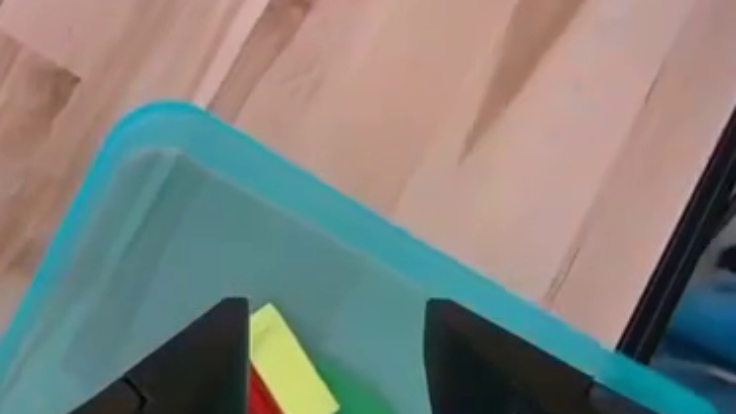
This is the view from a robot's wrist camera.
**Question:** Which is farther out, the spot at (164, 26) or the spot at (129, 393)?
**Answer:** The spot at (164, 26)

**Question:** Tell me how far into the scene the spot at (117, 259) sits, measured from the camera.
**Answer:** About 0.233 metres

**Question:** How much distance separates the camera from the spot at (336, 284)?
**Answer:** About 0.269 metres

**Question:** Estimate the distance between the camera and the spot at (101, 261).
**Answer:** About 0.230 metres

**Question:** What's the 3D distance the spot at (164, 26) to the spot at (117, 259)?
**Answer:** About 0.090 metres

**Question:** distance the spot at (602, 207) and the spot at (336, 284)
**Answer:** About 0.140 metres

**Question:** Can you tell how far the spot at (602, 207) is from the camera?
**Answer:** About 0.323 metres

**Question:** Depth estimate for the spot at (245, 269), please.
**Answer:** About 0.253 metres

